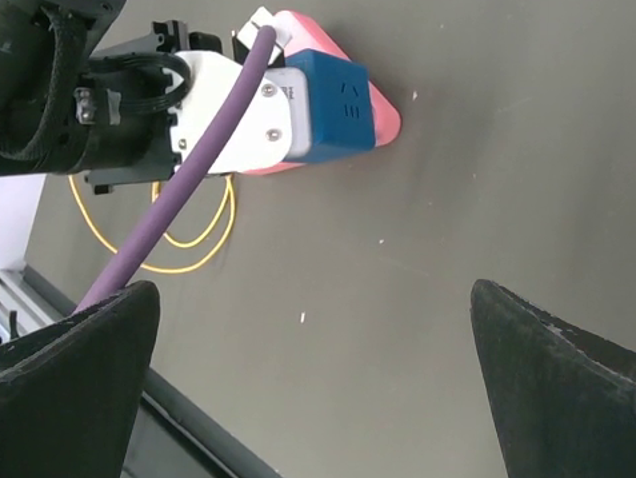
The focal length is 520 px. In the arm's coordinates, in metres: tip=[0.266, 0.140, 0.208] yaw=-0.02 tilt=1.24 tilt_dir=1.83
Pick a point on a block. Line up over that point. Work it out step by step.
Block: pixel (334, 107)
Where the gripper would land: (532, 325)
Gap right in the picture ≈ -0.080 m
Gap up in the picture ≈ 0.129 m
Picture right, in the arm's axes = (cos(yaw), sin(yaw)) = (cos(-0.02), sin(-0.02)) = (1.000, -0.020)
Picture up, in the arm's axes = (-sin(yaw), cos(yaw)) = (0.020, 1.000)
Move = gap right × picture right + gap up × picture up = -0.080 × (1.000, -0.020) + 0.129 × (0.020, 1.000) = (-0.077, 0.131) m
Goal = tip + move = (0.266, 0.140) + (-0.077, 0.131) = (0.189, 0.271) m
Distance to move = √((-0.077)² + 0.131²) = 0.152 m
Already lined up (within 0.02 m)? 0.152 ≥ 0.02, so no
